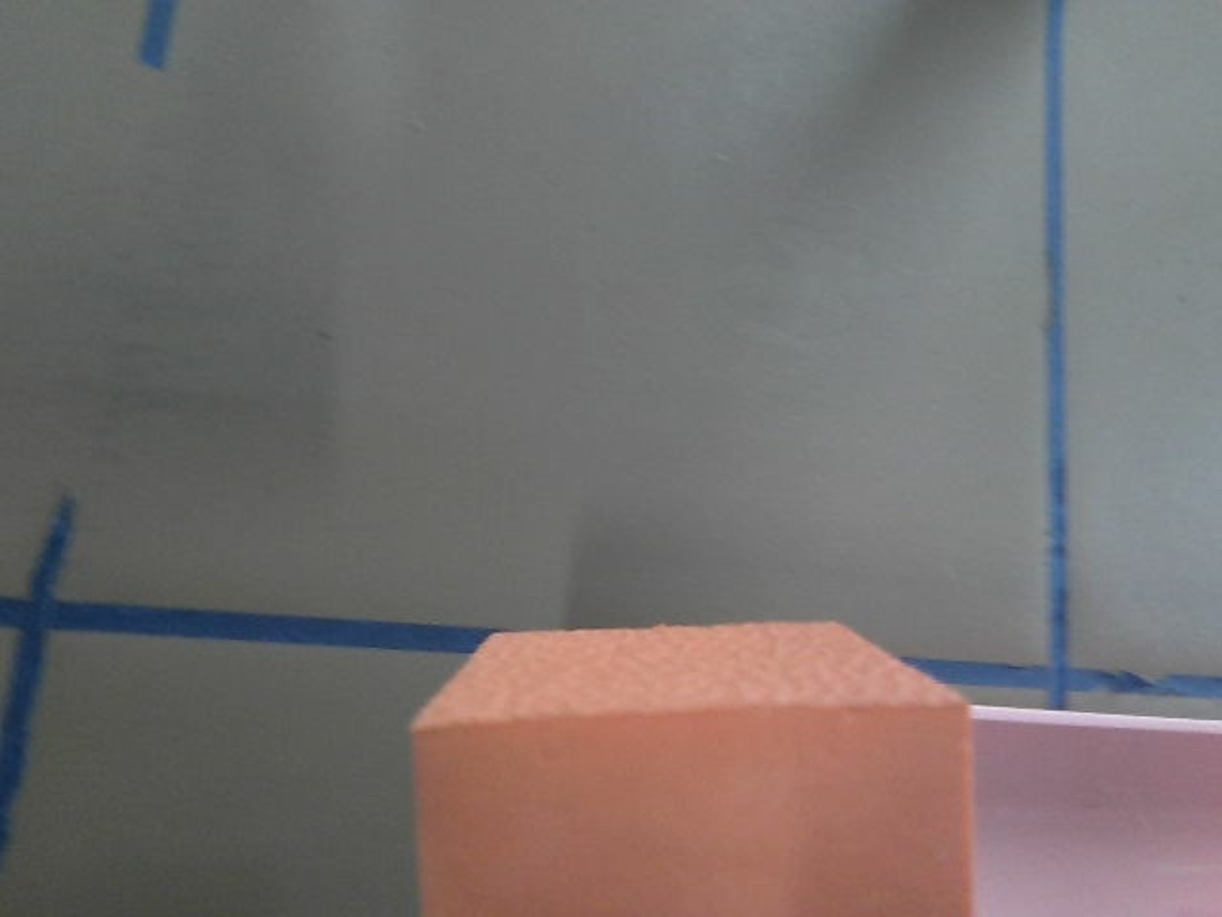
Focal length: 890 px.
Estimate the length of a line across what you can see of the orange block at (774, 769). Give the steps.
Actual size ≈ 9.4 cm
Opposite edges: (415, 769), (970, 769)
Size in the image = 970 − 415 = 555 px
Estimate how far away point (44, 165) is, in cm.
31.8
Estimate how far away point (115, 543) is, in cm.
30.6
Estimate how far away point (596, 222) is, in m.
0.367
